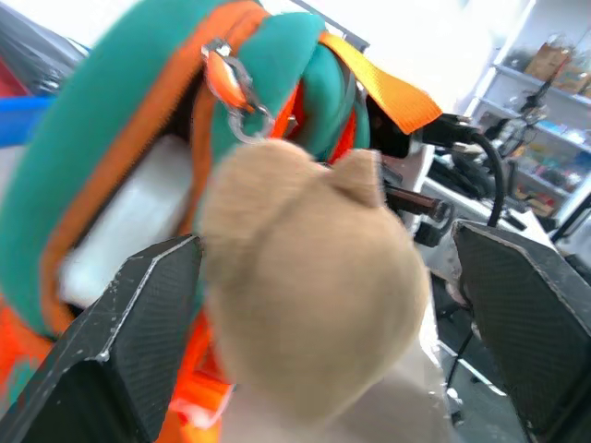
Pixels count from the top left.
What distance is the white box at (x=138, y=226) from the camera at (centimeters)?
I'd say 11.8 centimeters.
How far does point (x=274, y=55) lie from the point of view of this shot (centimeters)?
It's about 11.3 centimeters away.
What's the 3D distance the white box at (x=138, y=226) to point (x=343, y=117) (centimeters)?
Around 9.5 centimeters.
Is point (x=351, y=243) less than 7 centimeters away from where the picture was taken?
No.
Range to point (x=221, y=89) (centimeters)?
10.4 centimeters.
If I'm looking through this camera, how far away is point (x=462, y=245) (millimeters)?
About 99 millimeters from the camera.
